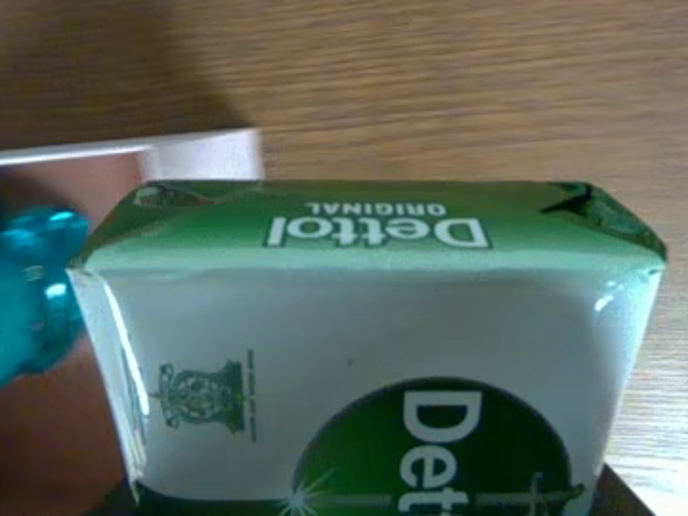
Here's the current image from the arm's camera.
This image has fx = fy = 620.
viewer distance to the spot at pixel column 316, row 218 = 0.061 meters
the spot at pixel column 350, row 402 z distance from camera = 0.059 meters
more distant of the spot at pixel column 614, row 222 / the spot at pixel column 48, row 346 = the spot at pixel column 48, row 346
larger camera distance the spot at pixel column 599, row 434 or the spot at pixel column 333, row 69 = the spot at pixel column 333, row 69
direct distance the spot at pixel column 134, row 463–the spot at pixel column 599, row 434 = 0.047 meters
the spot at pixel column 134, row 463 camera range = 0.063 meters
